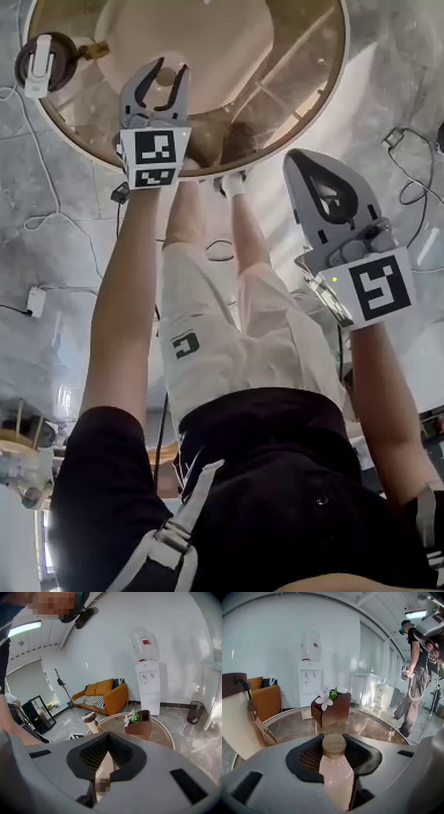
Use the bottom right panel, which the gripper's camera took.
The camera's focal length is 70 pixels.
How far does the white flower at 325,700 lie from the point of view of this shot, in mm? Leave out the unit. 230
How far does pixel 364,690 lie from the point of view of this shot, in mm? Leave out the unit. 1147
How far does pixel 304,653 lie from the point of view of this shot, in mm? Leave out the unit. 727
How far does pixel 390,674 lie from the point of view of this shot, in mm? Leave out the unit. 2469
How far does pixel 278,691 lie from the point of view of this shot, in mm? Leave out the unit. 909
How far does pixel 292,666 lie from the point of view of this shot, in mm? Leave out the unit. 912
